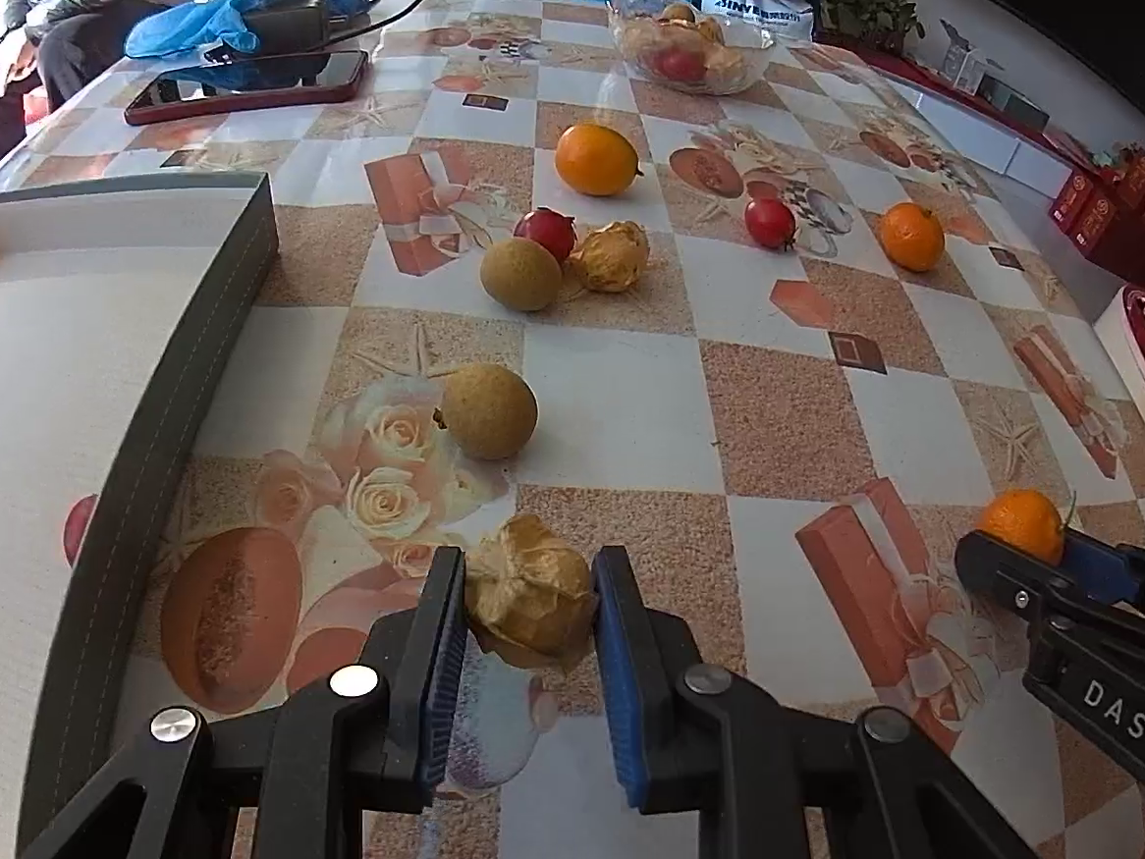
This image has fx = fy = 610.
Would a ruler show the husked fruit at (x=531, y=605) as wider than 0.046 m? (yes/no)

No.

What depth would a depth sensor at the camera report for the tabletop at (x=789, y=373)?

0.211 m.

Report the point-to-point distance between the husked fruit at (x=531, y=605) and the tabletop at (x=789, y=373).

0.155 m.

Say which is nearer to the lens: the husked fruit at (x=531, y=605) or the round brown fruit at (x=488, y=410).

The husked fruit.

